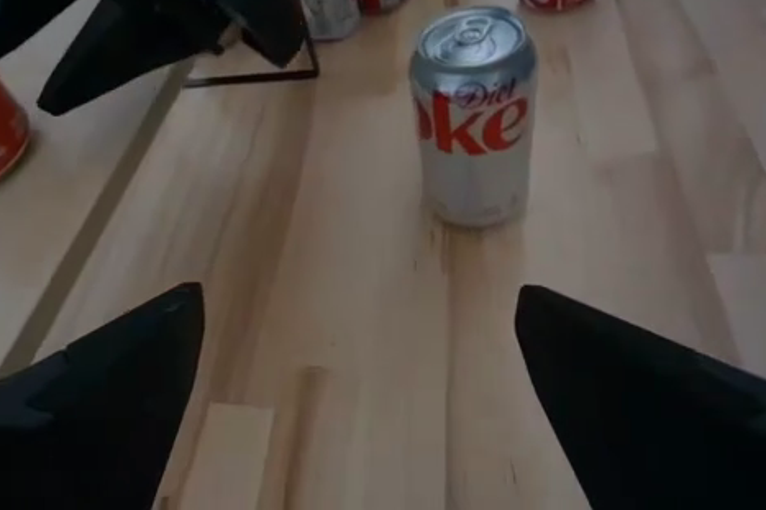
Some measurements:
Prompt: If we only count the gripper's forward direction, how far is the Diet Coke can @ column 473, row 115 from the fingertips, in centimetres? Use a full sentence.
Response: Measured along the approach axis, the fingertips are short of the Diet Coke can @ column 473, row 115 by 17.0 cm.

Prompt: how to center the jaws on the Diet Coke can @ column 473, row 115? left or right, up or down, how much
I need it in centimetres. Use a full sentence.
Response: You point straight at the Diet Coke can @ column 473, row 115 after moving 6.7 cm right and 1.4 cm up.

